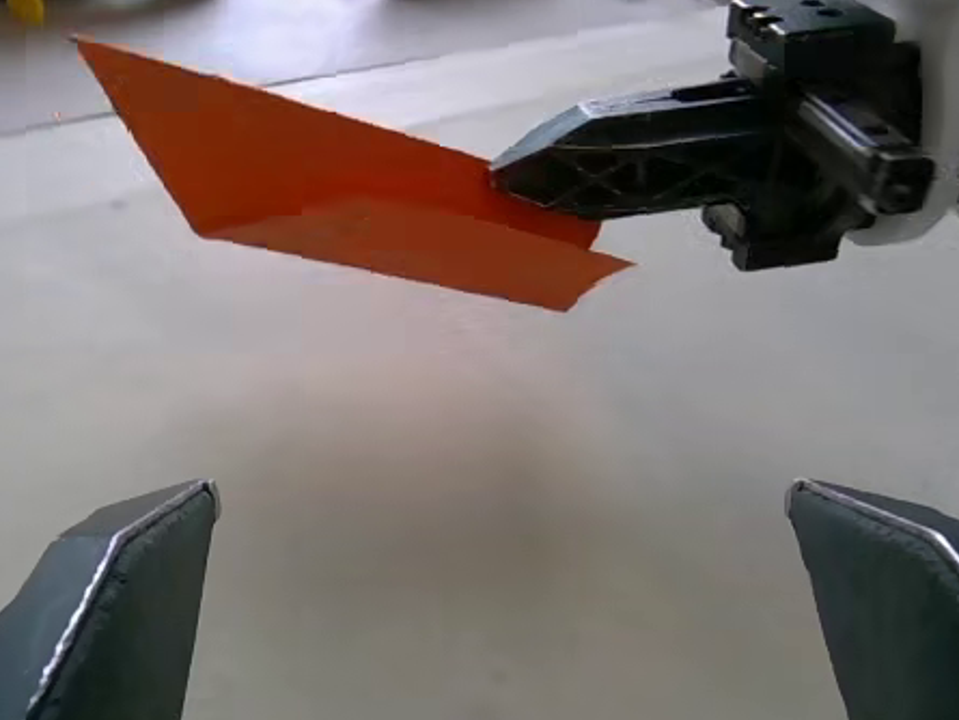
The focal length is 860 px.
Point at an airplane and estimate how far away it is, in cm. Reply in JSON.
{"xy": [332, 180], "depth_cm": 19.9}
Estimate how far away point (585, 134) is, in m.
0.21
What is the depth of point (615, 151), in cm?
20.9
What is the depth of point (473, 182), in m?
0.22
